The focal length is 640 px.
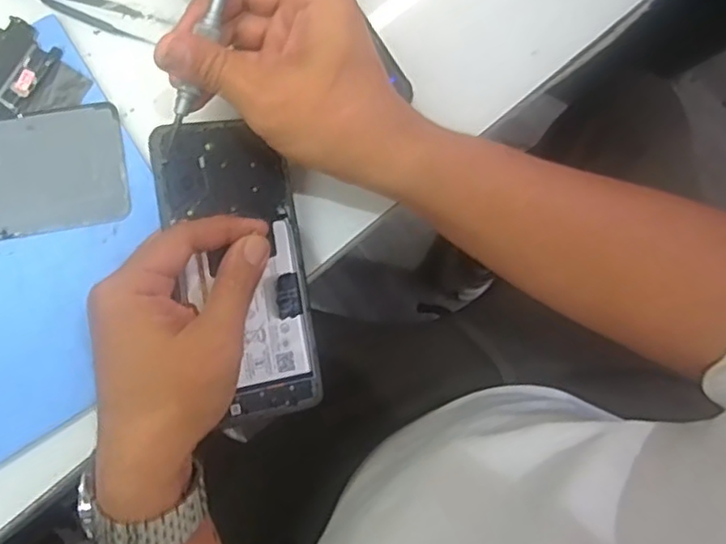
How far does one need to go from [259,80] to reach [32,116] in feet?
0.532

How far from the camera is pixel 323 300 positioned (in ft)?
3.923

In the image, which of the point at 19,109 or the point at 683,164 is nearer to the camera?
the point at 19,109

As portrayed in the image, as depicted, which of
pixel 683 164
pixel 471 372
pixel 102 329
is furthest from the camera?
pixel 683 164

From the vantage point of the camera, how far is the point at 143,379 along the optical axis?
28.6 centimetres

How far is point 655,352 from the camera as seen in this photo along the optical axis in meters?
0.399

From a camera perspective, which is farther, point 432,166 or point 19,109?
point 19,109

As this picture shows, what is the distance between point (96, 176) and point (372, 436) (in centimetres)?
30.4

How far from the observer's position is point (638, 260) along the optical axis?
0.351 metres

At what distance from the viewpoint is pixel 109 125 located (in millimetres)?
364

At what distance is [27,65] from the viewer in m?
0.360

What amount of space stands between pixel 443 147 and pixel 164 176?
14.6 centimetres

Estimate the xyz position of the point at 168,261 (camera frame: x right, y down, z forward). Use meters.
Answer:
(-0.097, -0.005, 0.306)

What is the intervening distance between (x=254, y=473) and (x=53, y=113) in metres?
0.311

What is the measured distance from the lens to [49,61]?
36.2 centimetres

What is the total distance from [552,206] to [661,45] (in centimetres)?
47.2

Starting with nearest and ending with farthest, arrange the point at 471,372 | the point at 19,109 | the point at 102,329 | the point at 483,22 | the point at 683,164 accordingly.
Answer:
the point at 102,329
the point at 19,109
the point at 483,22
the point at 471,372
the point at 683,164

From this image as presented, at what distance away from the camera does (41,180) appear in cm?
35.4

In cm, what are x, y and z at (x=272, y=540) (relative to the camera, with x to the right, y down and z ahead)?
(-7.3, 20.6, 50.3)

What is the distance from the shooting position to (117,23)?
1.240 feet

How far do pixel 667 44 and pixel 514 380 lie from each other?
0.422 meters

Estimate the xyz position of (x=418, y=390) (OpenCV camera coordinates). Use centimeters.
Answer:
(4.2, 9.7, 55.1)

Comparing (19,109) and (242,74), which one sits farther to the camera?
(19,109)
